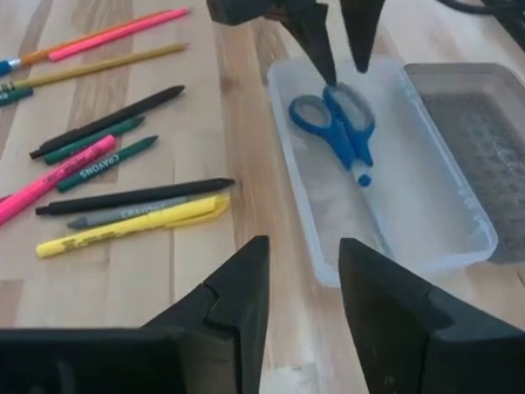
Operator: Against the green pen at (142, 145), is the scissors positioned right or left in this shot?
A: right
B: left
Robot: A
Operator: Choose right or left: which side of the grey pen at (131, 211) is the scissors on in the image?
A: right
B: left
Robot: A
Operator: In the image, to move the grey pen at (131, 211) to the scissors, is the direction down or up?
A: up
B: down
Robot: A
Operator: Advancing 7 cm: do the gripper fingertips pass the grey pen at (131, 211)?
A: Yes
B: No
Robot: B
